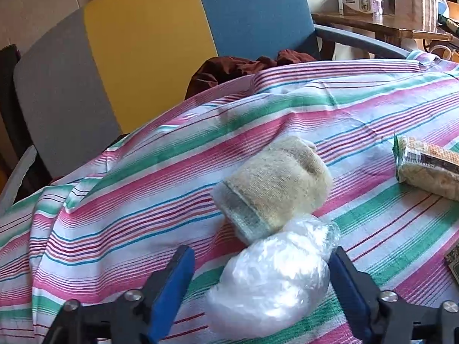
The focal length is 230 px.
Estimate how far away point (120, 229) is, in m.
0.168
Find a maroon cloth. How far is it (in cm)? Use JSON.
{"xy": [247, 67], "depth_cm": 42.5}
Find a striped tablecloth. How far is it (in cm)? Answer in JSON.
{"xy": [111, 210], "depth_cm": 18.5}
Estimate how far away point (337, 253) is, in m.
0.100
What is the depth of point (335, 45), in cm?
101.1
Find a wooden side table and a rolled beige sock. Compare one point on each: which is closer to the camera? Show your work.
Wooden side table: at (375, 25), depth ≈ 60.8 cm
Rolled beige sock: at (277, 183), depth ≈ 12.8 cm
Comparison: 12.8 < 60.8
Closer: rolled beige sock
